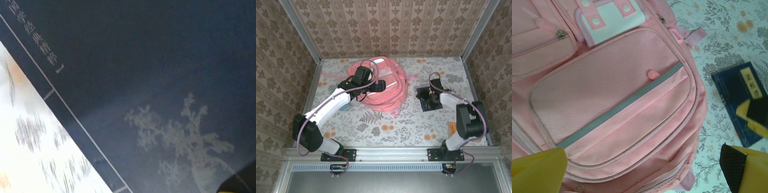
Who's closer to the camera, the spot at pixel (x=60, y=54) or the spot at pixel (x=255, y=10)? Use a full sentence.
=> Checking the spot at pixel (x=60, y=54) against the spot at pixel (x=255, y=10), the one with less depth is the spot at pixel (x=255, y=10).
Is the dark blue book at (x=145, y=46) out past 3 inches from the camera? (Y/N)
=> Y.
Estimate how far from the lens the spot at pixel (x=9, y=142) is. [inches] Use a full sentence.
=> The scene depth at the spot at pixel (x=9, y=142) is 5 inches.
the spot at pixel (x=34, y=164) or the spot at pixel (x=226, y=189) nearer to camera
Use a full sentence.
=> Comparing the spot at pixel (x=34, y=164) with the spot at pixel (x=226, y=189), the nearer to the camera is the spot at pixel (x=226, y=189).
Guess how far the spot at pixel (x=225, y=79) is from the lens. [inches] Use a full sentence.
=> The distance between the camera and the spot at pixel (x=225, y=79) comes out to 3 inches.
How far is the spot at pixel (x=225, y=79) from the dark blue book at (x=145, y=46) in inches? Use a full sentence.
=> The spot at pixel (x=225, y=79) and the dark blue book at (x=145, y=46) are 1 inch apart.
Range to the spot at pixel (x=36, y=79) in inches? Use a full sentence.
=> The camera sees the spot at pixel (x=36, y=79) at a depth of 4 inches.
